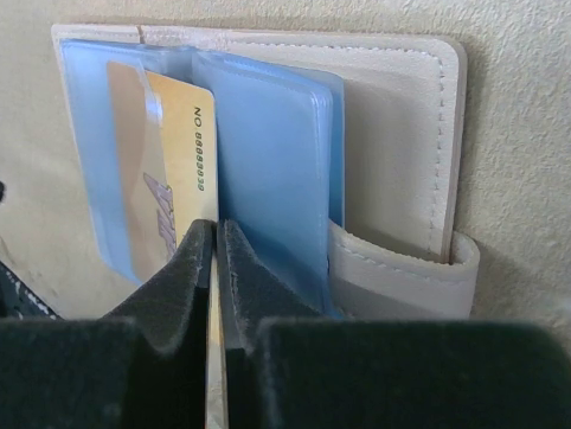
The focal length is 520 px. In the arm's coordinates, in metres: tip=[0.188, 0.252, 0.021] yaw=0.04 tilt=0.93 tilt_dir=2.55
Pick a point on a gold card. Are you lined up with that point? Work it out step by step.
Gold card: at (164, 108)
Going straight down, the gripper lands at: (247, 213)
Gap right in the image ≈ -0.023 m
Gap up in the image ≈ 0.031 m
Image right, in the arm's axes = (cos(yaw), sin(yaw)) = (cos(0.04), sin(0.04)) = (0.999, 0.040)
Image up, in the arm's axes = (-sin(yaw), cos(yaw)) = (-0.040, 0.999)
Move = gap right · image right + gap up · image up = -0.023 · (0.999, 0.040) + 0.031 · (-0.040, 0.999) = (-0.024, 0.030) m
New position = tip + move = (0.188, 0.252) + (-0.024, 0.030) = (0.164, 0.282) m
Length of the move = √((-0.024)² + 0.030²) = 0.038 m
Lined up (within 0.02 m)? 0.038 ≥ 0.02, so no
